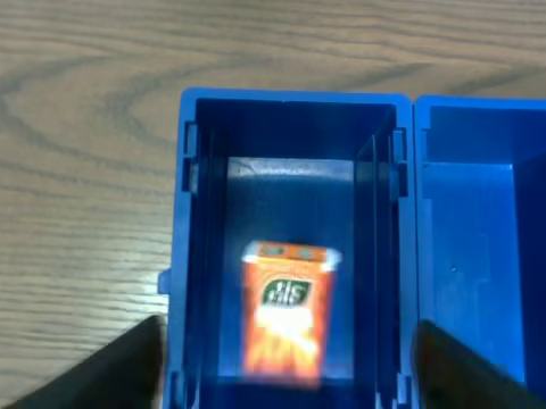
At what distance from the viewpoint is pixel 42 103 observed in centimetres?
25.0

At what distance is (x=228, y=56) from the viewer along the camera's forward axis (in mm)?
251

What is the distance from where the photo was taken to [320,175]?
23.2 centimetres

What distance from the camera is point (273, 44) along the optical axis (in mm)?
252

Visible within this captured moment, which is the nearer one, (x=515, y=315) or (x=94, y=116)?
(x=515, y=315)

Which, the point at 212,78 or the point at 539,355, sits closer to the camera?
the point at 539,355

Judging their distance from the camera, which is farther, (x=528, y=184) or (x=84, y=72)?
(x=84, y=72)

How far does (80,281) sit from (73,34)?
0.17 meters

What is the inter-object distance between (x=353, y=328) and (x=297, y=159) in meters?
0.11

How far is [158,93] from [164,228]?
0.300 feet

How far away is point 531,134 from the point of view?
0.18 metres

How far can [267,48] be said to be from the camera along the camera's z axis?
25.1cm

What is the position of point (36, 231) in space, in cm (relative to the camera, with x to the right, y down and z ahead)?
(-15.0, 1.7, 23.6)

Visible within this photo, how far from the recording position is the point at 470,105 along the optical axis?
0.15 meters

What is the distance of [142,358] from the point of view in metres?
0.09

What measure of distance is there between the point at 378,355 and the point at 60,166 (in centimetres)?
22.2

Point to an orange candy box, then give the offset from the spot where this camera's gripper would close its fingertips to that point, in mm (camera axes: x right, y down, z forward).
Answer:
[289,318], offset (5, 18, 79)

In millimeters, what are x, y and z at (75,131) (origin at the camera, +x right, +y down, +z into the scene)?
(-130, -49, 246)
